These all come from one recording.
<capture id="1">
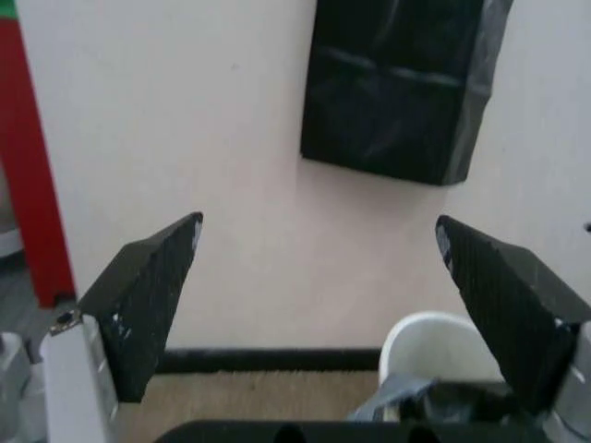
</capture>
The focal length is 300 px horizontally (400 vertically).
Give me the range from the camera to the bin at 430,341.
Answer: 0.49 m
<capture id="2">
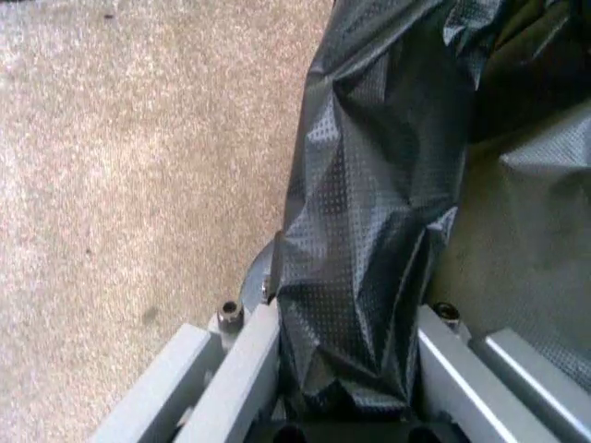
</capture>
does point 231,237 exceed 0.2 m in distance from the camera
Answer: Yes
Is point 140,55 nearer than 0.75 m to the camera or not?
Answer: Yes
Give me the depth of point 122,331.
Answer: 0.33 m
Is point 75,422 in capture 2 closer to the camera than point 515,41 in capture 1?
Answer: Yes
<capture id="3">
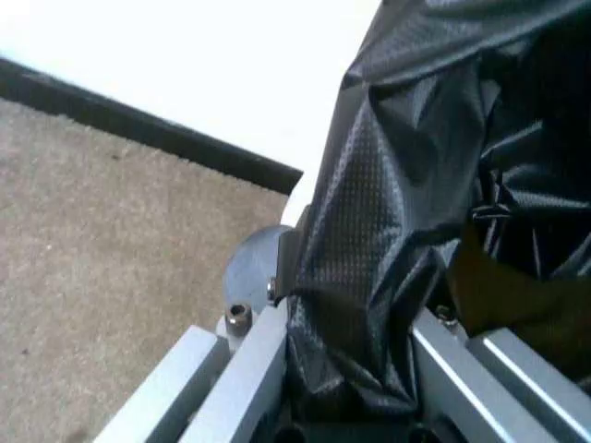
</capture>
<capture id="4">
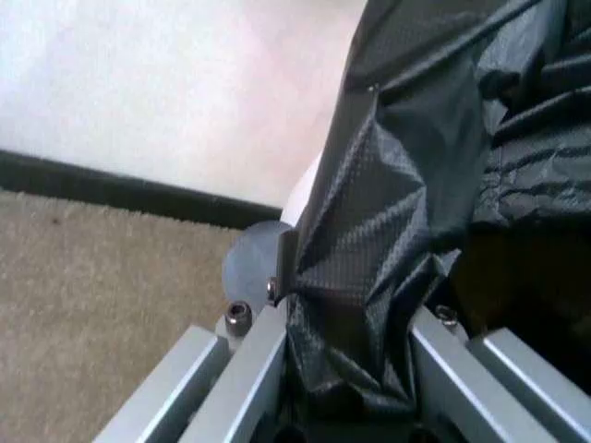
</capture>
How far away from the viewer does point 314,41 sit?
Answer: 0.37 m
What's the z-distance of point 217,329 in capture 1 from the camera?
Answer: 0.64 m
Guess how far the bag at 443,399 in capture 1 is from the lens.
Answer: 0.38 m
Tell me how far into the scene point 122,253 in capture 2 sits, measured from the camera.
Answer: 0.34 m
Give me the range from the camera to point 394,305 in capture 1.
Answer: 0.68 m
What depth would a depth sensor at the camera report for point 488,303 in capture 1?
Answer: 0.10 m
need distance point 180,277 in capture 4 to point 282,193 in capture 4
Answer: 0.20 m
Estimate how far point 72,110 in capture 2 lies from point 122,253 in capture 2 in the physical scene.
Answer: 0.15 m
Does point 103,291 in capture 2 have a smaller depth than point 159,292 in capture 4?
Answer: Yes
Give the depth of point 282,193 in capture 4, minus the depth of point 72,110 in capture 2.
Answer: 0.17 m
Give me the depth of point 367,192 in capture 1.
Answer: 0.56 m
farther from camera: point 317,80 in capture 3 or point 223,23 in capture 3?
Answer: Point 317,80 in capture 3
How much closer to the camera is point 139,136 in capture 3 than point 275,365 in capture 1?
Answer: 0.23 m
